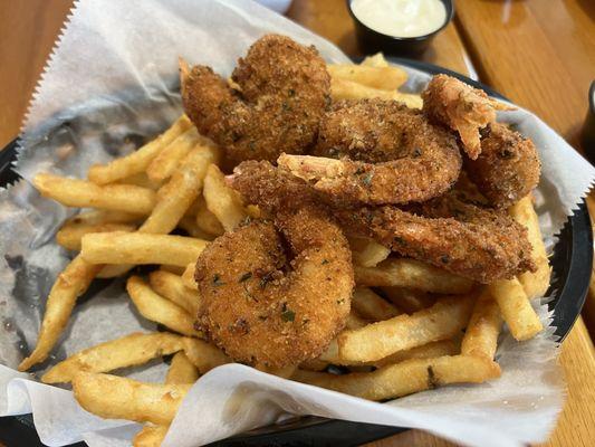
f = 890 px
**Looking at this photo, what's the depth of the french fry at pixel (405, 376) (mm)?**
I'd estimate 386 millimetres.

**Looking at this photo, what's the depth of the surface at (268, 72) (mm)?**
I'd estimate 442 millimetres.

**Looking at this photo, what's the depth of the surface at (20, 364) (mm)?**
I'd estimate 441 millimetres.

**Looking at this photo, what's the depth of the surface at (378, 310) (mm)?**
I'd estimate 417 millimetres.

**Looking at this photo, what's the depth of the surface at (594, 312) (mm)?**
I'd estimate 462 millimetres.

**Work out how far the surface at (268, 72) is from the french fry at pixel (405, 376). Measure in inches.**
Just about 6.4 inches.

